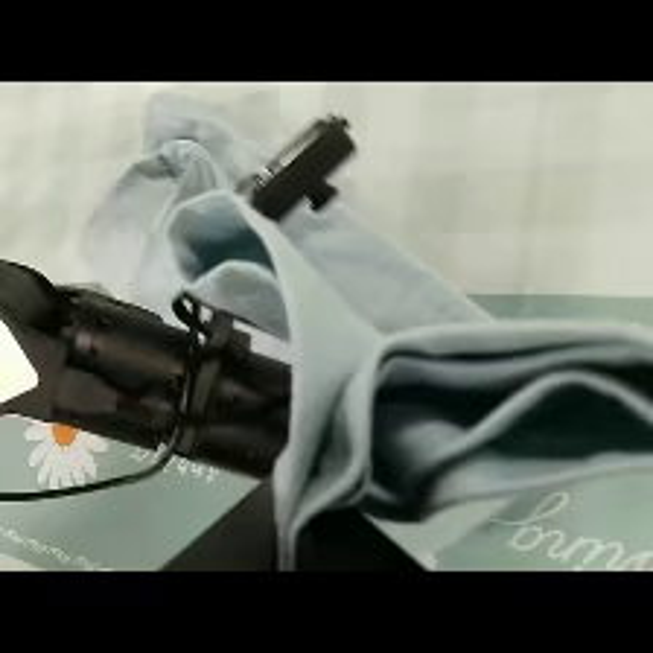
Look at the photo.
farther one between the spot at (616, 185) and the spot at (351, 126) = The spot at (351, 126)
